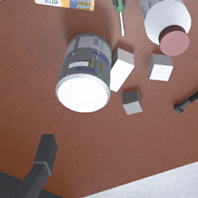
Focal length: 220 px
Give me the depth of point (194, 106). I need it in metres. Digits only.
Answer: 0.460
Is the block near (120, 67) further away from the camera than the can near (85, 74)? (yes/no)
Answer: Yes.
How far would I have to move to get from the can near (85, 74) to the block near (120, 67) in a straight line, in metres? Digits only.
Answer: 0.097
